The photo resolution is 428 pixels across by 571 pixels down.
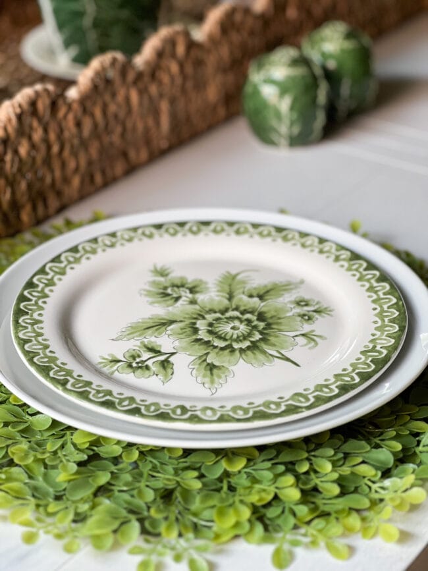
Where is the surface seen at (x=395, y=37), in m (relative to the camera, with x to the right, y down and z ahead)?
(0.27, -0.36, 1.15)

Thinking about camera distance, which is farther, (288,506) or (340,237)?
(340,237)

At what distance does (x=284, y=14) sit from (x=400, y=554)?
0.73 metres

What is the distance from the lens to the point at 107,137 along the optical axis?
0.75m

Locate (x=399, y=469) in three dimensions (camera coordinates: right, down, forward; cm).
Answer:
(10, 10, 41)

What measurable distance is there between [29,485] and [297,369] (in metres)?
0.16

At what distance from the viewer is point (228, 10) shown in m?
0.85

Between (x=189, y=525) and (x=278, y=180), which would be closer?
(x=189, y=525)

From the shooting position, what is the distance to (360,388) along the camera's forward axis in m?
0.41

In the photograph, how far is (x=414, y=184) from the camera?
0.78 metres

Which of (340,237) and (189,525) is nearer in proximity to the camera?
(189,525)

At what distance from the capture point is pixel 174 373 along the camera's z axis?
1.45 ft

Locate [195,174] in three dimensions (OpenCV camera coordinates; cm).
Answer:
(-2, -11, 80)

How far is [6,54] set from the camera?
3.18 ft

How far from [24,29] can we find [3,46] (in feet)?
0.33

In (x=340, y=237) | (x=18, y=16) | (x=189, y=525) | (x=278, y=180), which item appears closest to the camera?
(x=189, y=525)

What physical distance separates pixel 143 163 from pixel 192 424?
47 centimetres

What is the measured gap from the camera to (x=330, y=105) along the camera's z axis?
0.88m

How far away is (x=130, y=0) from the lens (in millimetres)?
826

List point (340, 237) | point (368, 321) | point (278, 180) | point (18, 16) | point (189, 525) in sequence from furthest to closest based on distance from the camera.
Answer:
point (18, 16), point (278, 180), point (340, 237), point (368, 321), point (189, 525)

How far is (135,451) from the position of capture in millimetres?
423

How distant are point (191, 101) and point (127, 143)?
10 cm

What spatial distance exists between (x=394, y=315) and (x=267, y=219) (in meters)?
0.16
